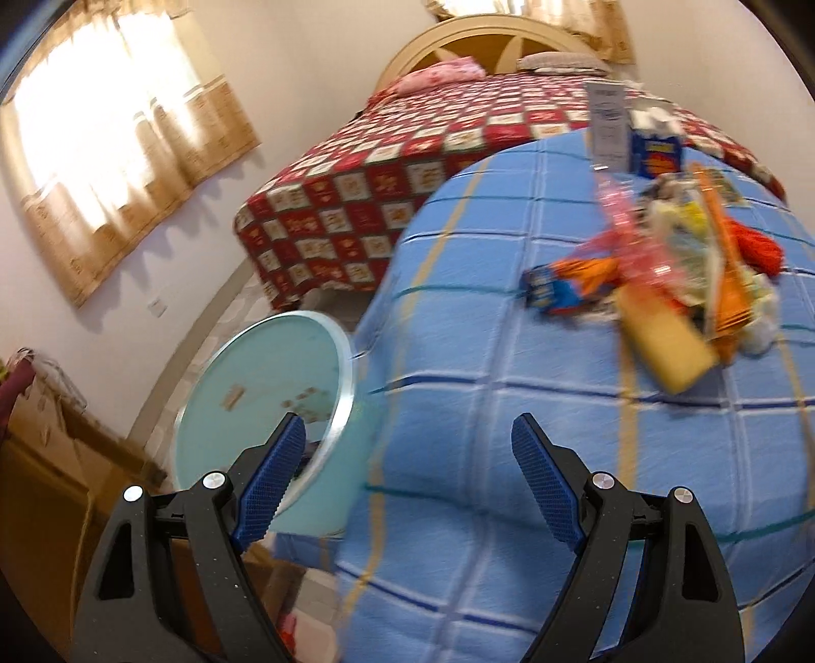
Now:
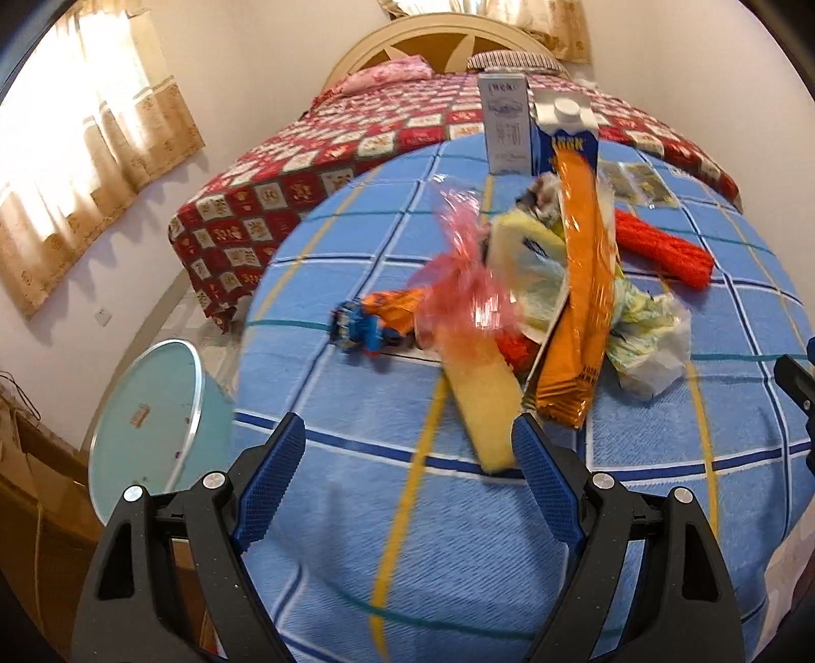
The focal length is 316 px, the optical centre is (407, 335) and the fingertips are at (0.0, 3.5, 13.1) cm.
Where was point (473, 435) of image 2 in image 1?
[668, 373]
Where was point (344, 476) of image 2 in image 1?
[569, 419]
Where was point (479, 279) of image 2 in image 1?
[651, 252]
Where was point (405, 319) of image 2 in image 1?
[586, 283]
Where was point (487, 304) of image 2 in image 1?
[663, 271]
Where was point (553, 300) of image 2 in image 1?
[700, 271]
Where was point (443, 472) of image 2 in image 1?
[646, 407]
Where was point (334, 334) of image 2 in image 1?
[529, 295]
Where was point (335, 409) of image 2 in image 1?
[543, 361]
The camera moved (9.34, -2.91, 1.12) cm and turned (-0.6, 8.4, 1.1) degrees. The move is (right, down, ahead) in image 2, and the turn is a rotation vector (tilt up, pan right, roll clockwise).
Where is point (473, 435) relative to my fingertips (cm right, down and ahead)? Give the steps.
In image 1: (668, 373)
Lens distortion: too large to triangulate
Depth ~ 13.6 cm
Right of the camera ~ 3.0 cm
Down from the camera ~ 4.5 cm
From the fingertips = (right, down, depth) - fingertips = (3.0, 4.5, 13.6) - (0.0, 3.5, 13.1) = (3.0, 1.0, 0.5) cm
Between the fingers? maybe
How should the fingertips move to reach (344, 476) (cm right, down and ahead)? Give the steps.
In image 1: (569, 419)
Lens distortion: too large to triangulate
Depth ~ 14.3 cm
Right of the camera ~ -3.2 cm
Down from the camera ~ 7.0 cm
From the fingertips = (right, down, depth) - fingertips = (-3.2, 7.0, 14.3) - (0.0, 3.5, 13.1) = (-3.2, 3.5, 1.2) cm
Between the fingers? no
